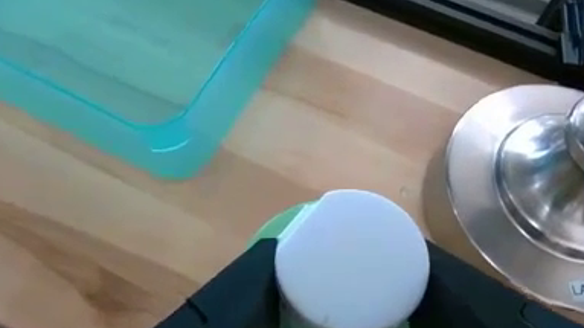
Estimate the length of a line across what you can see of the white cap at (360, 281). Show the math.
Actual size ≈ 2.7 cm
Opposite edges: (295, 216), (401, 322)
Size in the image = √((401 - 295)² + (322 - 216)²) = 150 px
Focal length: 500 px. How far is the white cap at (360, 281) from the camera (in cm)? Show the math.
Depth = focal length · actual size / size in the image = 500 · 2.7 / 150 = 9.0 cm
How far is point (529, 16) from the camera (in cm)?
33.7
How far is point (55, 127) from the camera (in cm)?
28.3
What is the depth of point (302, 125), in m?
0.290
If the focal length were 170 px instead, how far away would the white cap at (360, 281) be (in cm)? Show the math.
Depth = focal length · actual size / size in the image = 170 · 2.7 / 150 = 3.1 cm
